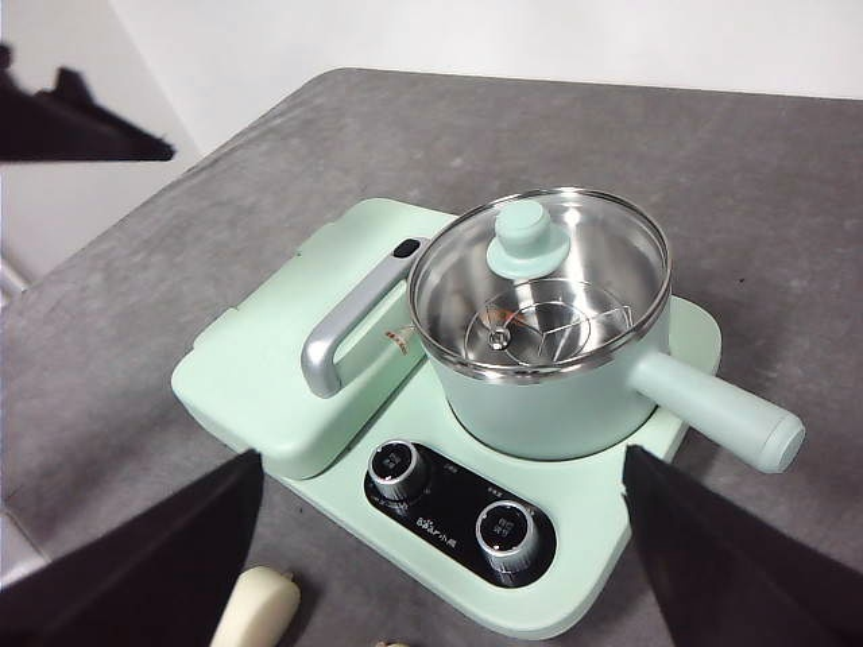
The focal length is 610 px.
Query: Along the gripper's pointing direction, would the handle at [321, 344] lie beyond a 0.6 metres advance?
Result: No.
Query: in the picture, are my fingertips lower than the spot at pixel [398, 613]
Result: No.
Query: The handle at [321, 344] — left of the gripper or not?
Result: Yes.
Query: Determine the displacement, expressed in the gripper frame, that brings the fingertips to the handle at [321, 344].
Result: 0.081 metres to the left / 0.089 metres down / 0.269 metres forward.
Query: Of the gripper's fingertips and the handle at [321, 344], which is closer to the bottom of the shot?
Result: The gripper's fingertips.
